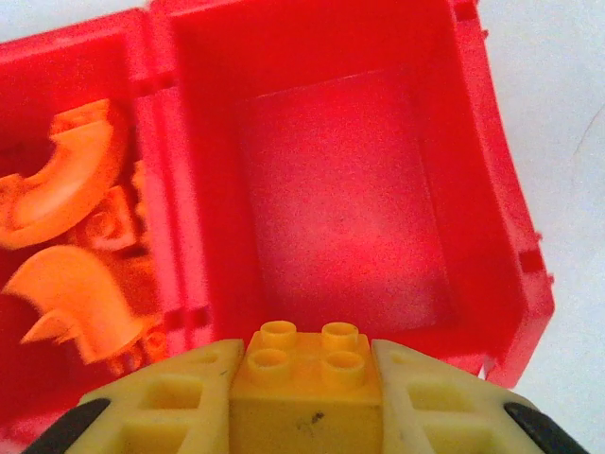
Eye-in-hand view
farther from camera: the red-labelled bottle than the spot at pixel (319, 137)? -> can't see any red-labelled bottle
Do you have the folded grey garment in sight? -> no
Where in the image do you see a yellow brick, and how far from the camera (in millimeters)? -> (307, 388), 69 mm
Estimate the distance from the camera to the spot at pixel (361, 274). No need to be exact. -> about 198 mm
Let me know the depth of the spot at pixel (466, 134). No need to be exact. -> about 138 mm
